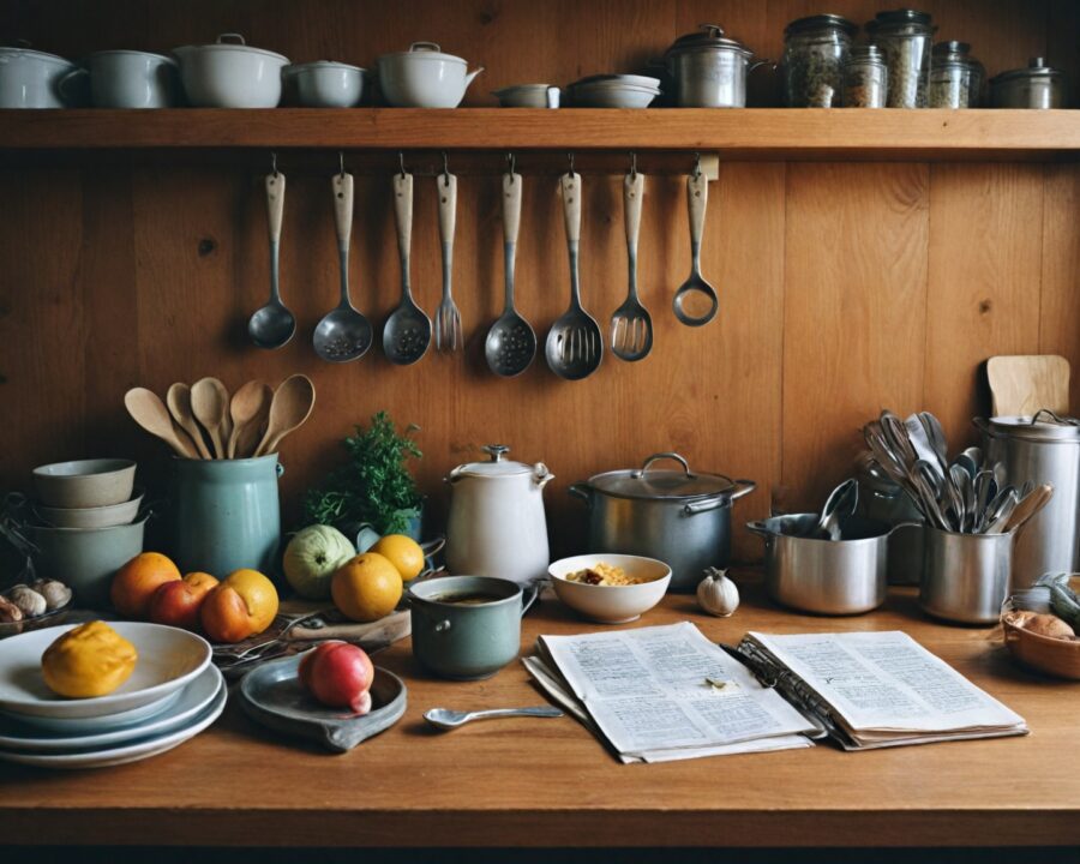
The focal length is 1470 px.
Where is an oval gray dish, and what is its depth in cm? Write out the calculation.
Position in the image: (312, 717)
Edge pixels: (240, 695), (400, 718)
Apparent size = sqrt((400 - 240)^2 + (718 - 695)^2) = 162 px
Actual size: about 17.6 cm
Depth = focal length * actual size / apparent size = 1470 * 17.6 / 162 = 159.7 cm
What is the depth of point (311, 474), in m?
2.17
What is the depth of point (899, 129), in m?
1.95
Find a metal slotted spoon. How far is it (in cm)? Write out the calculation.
Position in the image: (575, 324)
Edge pixels: (573, 171), (575, 379)
Apparent size = sqrt((575 - 573)^2 + (379 - 171)^2) = 208 px
Actual size: about 30.2 cm
Depth = focal length * actual size / apparent size = 1470 * 30.2 / 208 = 213.4 cm
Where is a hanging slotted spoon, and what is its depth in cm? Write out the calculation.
Position in the image: (510, 324)
Edge pixels: (510, 171), (510, 377)
Apparent size = 377 - 171 = 206 px
Actual size: about 29.8 cm
Depth = focal length * actual size / apparent size = 1470 * 29.8 / 206 = 212.7 cm
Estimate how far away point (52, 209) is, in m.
2.11
